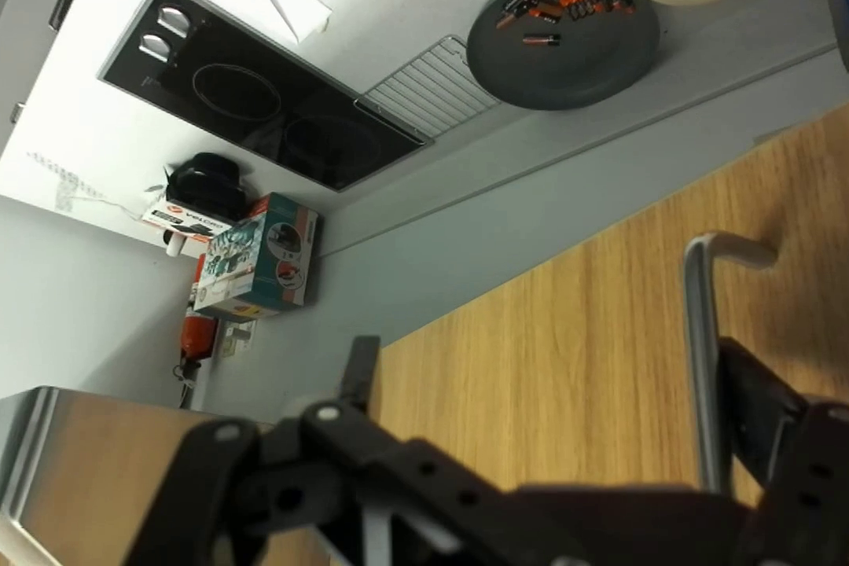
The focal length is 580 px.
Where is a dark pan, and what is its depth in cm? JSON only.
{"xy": [564, 56], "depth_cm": 82.0}
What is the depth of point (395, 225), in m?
1.197
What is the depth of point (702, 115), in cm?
75.8
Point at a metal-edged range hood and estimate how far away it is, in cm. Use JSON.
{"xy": [17, 456], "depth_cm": 36.8}
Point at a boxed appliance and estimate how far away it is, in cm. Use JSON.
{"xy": [259, 260], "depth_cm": 124.8}
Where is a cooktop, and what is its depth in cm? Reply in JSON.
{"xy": [262, 94], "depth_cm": 97.1}
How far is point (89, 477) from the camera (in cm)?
38.4
